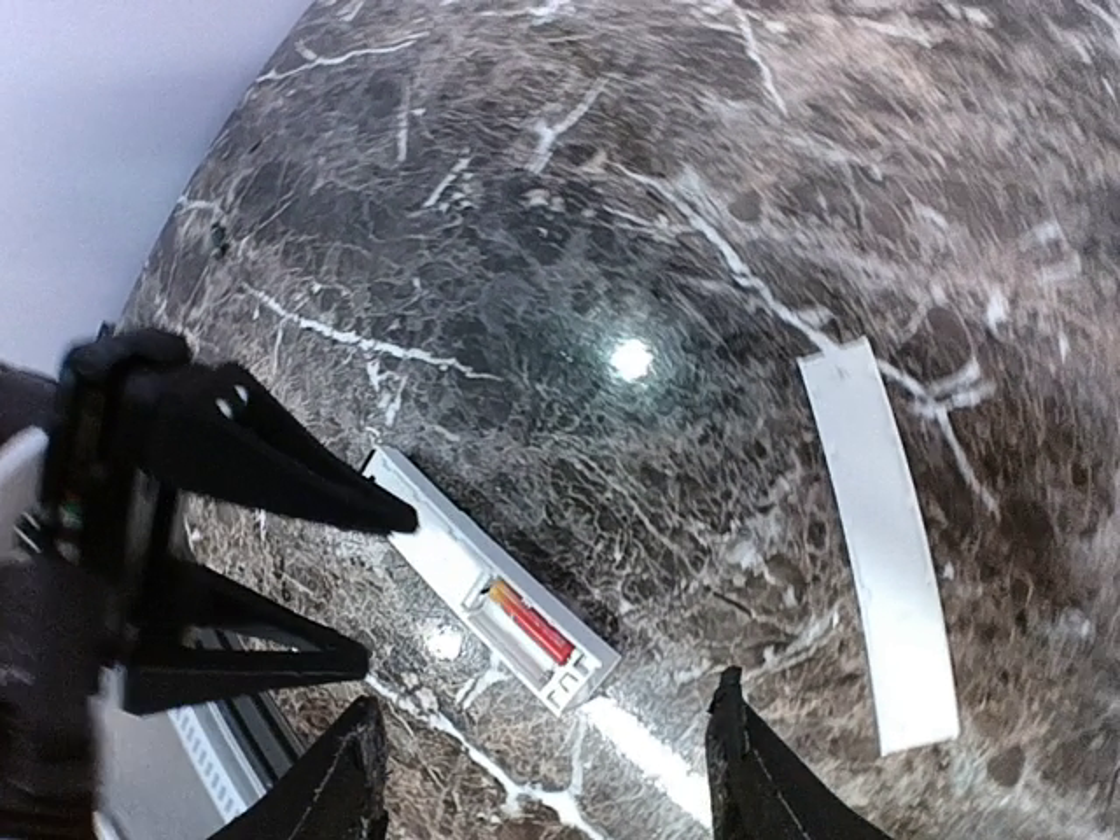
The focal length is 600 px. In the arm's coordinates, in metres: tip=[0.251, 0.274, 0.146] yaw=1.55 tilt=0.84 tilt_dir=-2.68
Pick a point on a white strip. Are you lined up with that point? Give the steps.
White strip: at (872, 485)
Spot straight below the gripper: (711, 645)
Gap right in the picture ≈ 0.064 m
Gap up in the picture ≈ 0.054 m
Picture right, in the arm's axes = (cos(yaw), sin(yaw)) = (cos(1.55), sin(1.55)) = (0.021, 1.000)
Picture up, in the arm's axes = (-sin(yaw), cos(yaw)) = (-1.000, 0.021)
Move = gap right · picture right + gap up · picture up = 0.064 · (0.021, 1.000) + 0.054 · (-1.000, 0.021) = (-0.053, 0.065) m
Goal = tip + move = (0.251, 0.274) + (-0.053, 0.065) = (0.198, 0.339) m
Length of the move = √((-0.053)² + 0.065²) = 0.084 m
Lined up (within 0.02 m)? 0.084 ≥ 0.02, so no
